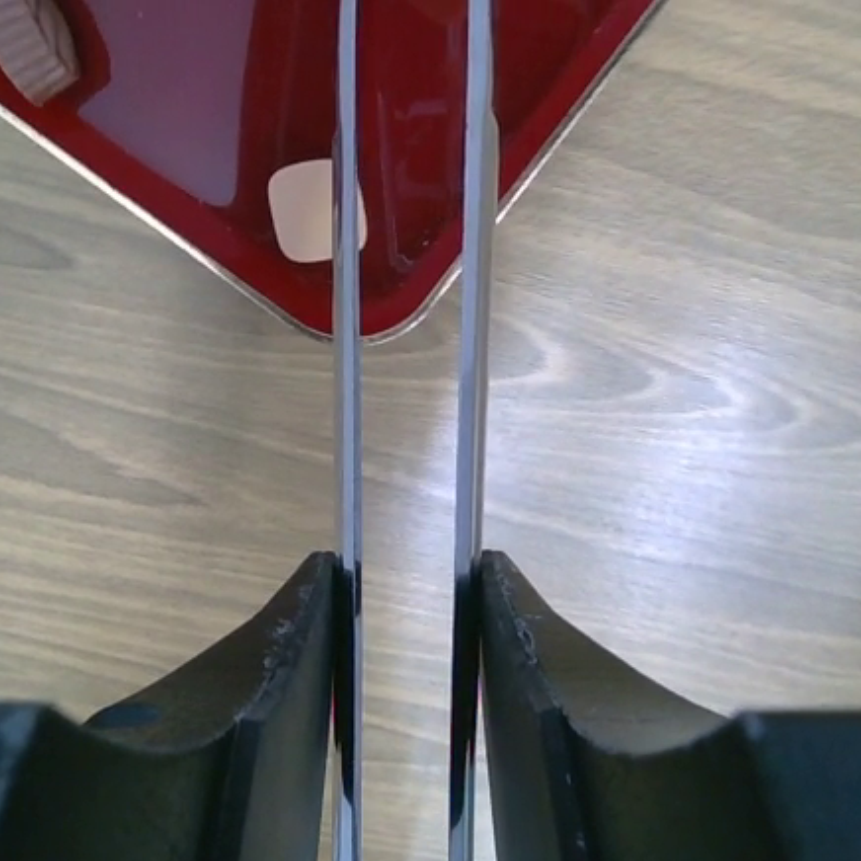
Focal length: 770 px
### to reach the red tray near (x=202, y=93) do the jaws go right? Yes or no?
No

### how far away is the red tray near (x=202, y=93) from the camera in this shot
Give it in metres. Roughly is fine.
From where the picture was taken, the red tray near (x=202, y=93) is about 0.22 meters away.

